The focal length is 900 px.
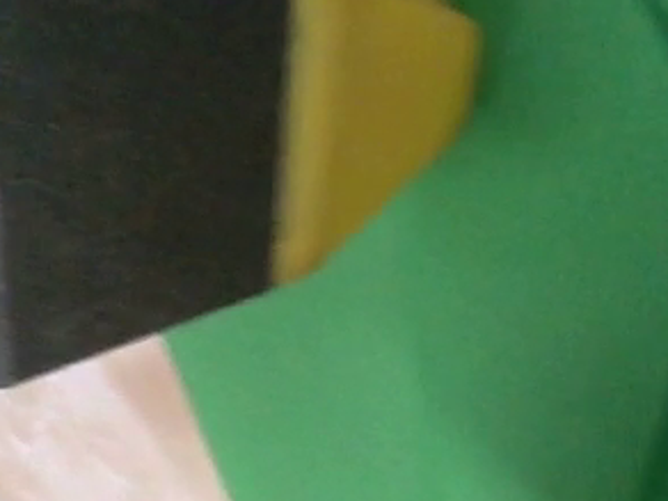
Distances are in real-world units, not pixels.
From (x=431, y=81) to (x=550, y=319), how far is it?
0.129 ft

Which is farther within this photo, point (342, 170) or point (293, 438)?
point (293, 438)

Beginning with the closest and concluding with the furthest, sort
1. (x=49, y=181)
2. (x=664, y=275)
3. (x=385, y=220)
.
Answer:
1. (x=49, y=181)
2. (x=664, y=275)
3. (x=385, y=220)

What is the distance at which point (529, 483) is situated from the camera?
0.131 metres

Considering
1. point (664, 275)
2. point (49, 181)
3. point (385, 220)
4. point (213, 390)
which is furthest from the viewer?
point (213, 390)

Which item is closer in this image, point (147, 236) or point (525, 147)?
point (147, 236)

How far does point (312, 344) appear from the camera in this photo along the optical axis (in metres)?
0.150

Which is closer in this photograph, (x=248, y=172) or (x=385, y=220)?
(x=248, y=172)

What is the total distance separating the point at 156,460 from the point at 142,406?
0.011 metres

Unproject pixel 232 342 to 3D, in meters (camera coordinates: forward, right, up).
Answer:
(0.159, -0.018, -0.016)

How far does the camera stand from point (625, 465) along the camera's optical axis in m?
0.123

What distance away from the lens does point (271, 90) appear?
88mm

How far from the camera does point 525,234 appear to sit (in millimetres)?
129

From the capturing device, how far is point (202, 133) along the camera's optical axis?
8.8 centimetres

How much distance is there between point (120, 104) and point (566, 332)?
0.071 metres

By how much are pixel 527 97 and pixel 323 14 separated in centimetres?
4.9

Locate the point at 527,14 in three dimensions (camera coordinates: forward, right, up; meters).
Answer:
(0.127, 0.026, 0.031)

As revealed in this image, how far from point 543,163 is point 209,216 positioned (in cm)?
5.4

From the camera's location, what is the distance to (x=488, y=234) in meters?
0.132

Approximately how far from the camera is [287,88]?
0.089m

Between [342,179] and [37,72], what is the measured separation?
0.110ft

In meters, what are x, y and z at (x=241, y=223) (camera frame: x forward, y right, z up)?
(0.094, -0.010, 0.003)

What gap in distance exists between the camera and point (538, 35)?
126mm
